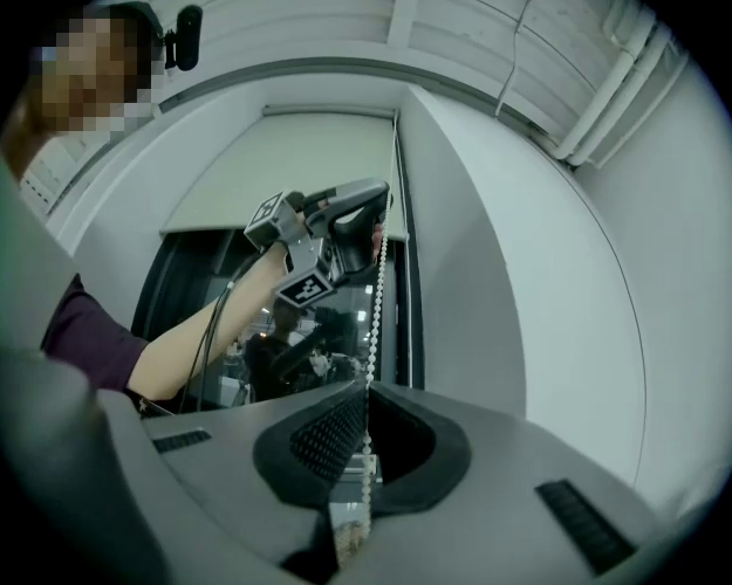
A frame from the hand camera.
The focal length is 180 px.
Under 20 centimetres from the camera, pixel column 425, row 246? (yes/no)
No.
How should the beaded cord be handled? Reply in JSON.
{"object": "beaded cord", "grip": "close gently around the beads", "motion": "pull smoothly along the cord's length", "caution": "avoid jerking or pulling it sideways"}
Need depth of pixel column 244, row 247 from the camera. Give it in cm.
43.0 centimetres.
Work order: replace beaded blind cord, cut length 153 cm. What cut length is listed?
The listed cut length is 153 cm.
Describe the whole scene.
A person in a dark short-sleeved top is reaching toward a beaded cord beside a window, using a hand-held device with black-and-white square markers. A pale roller blind covers the upper part of the window, and the dark glass below shows reflections. White walls surround the window, with pipes along the ceiling, and dark gripper jaws are in the foreground.
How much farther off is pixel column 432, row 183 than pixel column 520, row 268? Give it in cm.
18.8 centimetres.
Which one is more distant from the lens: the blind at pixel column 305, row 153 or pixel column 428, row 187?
The blind at pixel column 305, row 153.
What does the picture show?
A person with a hand-held gripping device is holding a beaded cord next to a window with a partly lowered blind.
